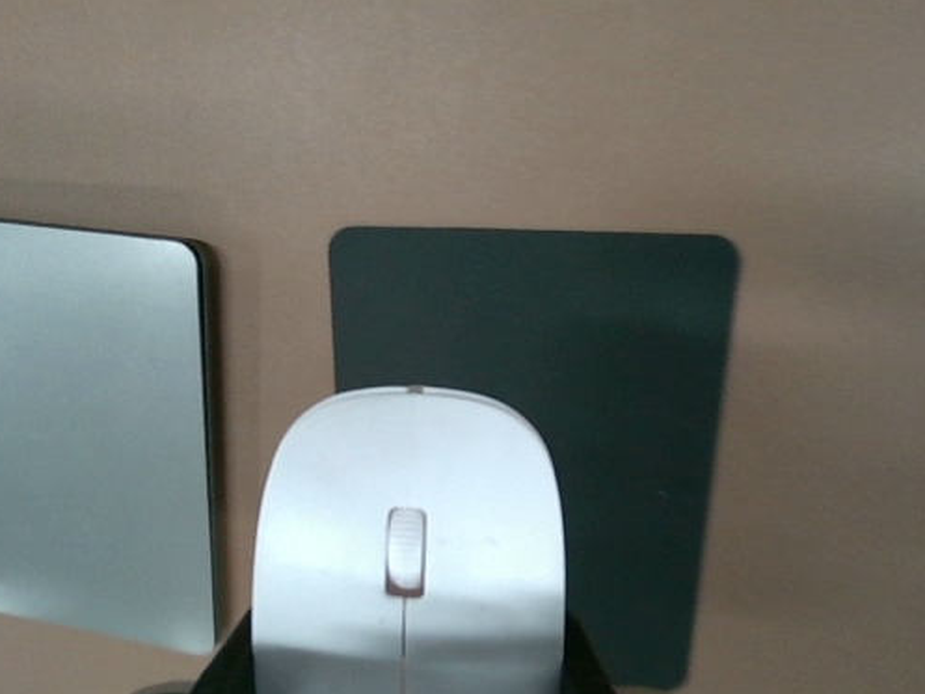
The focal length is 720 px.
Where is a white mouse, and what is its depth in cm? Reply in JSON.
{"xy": [410, 581], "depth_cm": 12.7}
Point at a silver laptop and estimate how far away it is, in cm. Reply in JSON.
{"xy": [34, 447], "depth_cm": 35.1}
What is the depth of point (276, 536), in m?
0.128
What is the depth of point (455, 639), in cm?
12.8
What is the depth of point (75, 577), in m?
0.373
